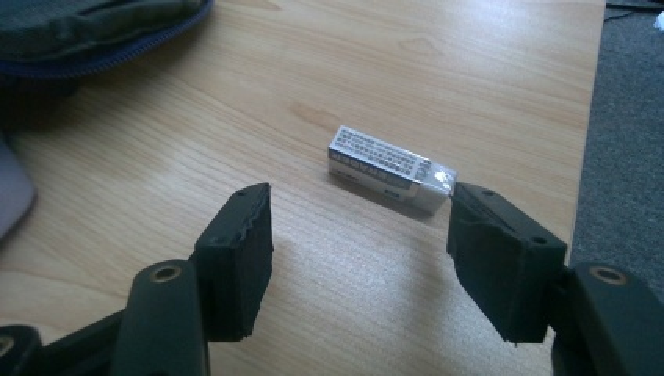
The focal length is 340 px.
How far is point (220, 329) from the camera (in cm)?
6.9
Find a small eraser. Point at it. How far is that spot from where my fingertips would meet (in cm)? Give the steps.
Where the fingertips would meet: at (358, 207), depth ~ 11.2 cm
Small eraser: at (370, 162), depth ~ 11.4 cm
Ahead = object depth - fingertip depth = 11.4 - 11.2 = 0.2 cm
Right of the fingertips ~ 0.4 cm
Down from the fingertips ~ -1.5 cm
Straight-line distance = sqrt(ahead**2 + right**2 + down**2) = sqrt(0.2**2 + 0.4**2 + (-1.5)**2) = 1.6 cm
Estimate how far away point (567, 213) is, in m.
0.124
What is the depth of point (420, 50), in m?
0.159
